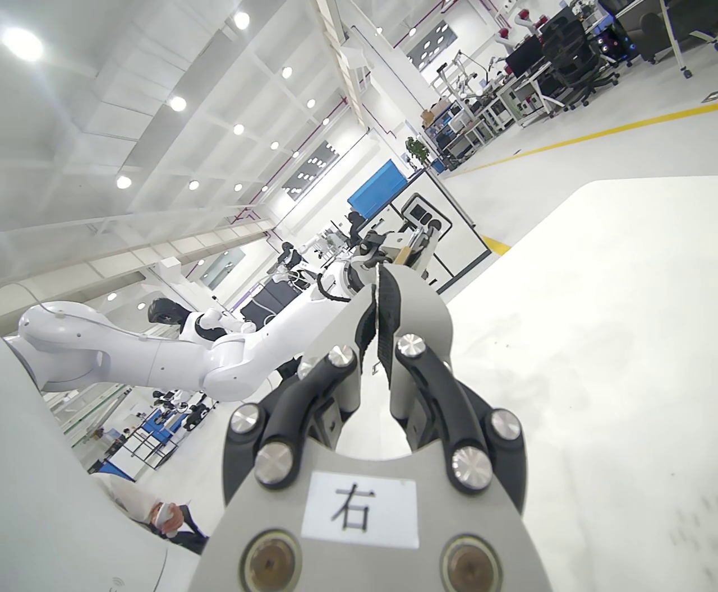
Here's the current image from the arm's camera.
Please give distance of the surface at (489, 254) from the surface at (647, 151).
=> 3.9 feet
Find the distance between the surface at (602, 166) and the camera.
=> 6.3 feet
what is distance of the surface at (560, 222) to the camera
=> 1.6 feet
